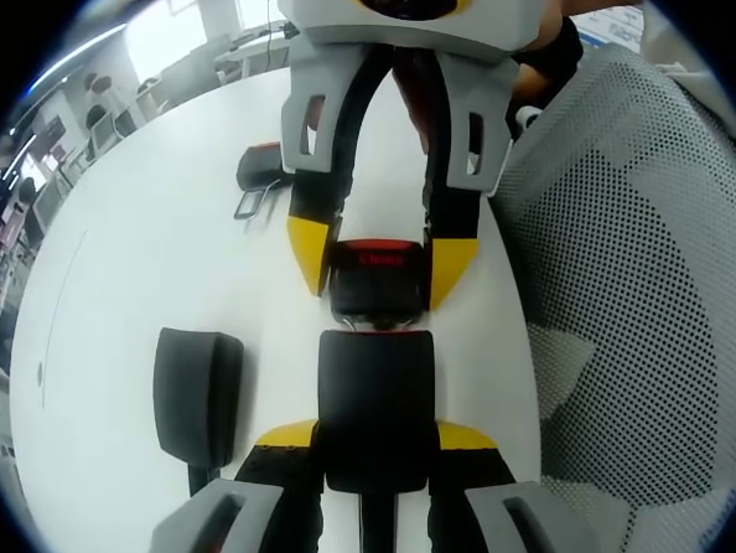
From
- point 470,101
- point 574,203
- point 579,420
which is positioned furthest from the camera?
point 574,203

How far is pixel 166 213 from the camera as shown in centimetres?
20.0

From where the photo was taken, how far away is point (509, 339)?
14.1 cm

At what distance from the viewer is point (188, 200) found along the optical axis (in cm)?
20.7

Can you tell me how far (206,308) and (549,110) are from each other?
0.31 meters

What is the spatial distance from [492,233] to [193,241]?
0.23 metres

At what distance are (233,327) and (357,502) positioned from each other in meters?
0.12

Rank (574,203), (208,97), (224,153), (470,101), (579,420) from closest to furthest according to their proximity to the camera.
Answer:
(470,101), (579,420), (574,203), (224,153), (208,97)

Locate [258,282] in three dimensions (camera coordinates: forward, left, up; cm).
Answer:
(16.0, 7.1, -0.3)

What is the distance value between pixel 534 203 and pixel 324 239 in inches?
6.49

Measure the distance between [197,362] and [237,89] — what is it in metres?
0.52

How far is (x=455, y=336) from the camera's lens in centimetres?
14.2

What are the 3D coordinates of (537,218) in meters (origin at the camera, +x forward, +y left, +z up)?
(0.171, -0.131, 0.047)

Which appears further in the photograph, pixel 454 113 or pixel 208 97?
pixel 208 97

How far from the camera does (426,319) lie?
0.15m

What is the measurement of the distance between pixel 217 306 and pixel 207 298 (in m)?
0.01

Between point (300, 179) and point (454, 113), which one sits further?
point (300, 179)

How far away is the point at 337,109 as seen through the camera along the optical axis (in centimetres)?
9.8

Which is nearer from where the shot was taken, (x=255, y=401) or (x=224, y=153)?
(x=255, y=401)

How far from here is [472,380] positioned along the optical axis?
13.0 cm

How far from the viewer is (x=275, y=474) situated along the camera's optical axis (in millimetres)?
60

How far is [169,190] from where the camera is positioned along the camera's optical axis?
21.9 cm

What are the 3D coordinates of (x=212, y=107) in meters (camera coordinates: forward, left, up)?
(0.338, 0.275, 0.309)
